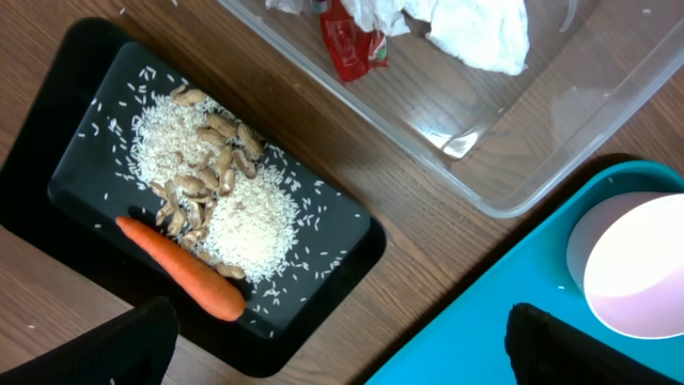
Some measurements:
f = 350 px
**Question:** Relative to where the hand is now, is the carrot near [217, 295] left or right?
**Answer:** Left

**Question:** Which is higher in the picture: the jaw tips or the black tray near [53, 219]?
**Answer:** The black tray near [53, 219]

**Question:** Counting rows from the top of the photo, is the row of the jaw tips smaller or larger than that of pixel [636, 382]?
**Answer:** Smaller

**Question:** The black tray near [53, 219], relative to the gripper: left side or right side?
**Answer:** Left

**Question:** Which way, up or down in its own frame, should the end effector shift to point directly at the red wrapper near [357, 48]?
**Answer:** Up

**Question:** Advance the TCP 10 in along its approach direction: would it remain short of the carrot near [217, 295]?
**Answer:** No

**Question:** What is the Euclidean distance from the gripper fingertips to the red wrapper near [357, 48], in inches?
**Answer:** About 7.4 in

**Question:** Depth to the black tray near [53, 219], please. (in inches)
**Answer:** About 11.7 in

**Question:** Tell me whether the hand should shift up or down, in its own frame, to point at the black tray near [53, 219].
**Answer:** Down

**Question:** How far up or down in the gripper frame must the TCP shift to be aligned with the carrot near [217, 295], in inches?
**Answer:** 5.6 in down

